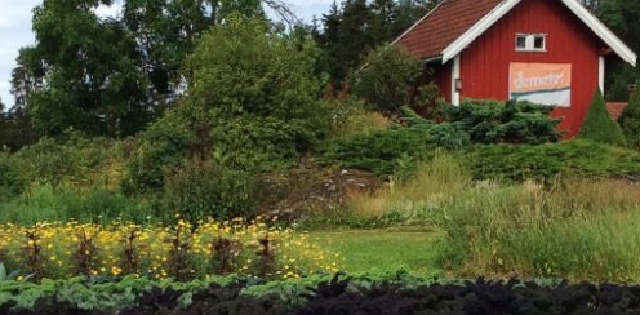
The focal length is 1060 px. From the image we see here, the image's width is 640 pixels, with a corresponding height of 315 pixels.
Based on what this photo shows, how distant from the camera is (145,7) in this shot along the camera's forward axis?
27656mm

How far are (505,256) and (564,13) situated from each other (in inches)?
790

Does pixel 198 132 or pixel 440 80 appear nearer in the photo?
pixel 198 132

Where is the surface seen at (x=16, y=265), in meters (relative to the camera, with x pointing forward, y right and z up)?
(8.68, -2.50, -0.88)

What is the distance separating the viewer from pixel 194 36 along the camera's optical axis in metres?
28.2

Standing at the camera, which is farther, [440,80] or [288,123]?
[440,80]

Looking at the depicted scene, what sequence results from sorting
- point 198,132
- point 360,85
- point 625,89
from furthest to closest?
point 625,89 → point 360,85 → point 198,132

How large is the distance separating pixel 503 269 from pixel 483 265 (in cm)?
18

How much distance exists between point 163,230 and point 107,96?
60.9 ft

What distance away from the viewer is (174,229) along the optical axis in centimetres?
1184

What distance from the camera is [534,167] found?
16.2m

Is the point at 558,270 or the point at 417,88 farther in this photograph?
the point at 417,88

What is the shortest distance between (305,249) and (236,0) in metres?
18.3

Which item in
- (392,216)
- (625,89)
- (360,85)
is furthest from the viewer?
(625,89)

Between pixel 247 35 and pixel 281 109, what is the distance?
99.5 inches

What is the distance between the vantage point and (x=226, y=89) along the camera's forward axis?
56.5 feet

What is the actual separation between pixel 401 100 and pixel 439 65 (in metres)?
1.92

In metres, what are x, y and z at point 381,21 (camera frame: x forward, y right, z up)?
(54.48, 3.13, 6.99)

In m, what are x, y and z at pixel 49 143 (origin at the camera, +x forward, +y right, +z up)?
(19.72, -5.06, 0.25)

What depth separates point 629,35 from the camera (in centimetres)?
6216

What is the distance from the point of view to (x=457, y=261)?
945cm

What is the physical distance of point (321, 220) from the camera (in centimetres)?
1412

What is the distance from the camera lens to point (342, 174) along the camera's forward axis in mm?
15839
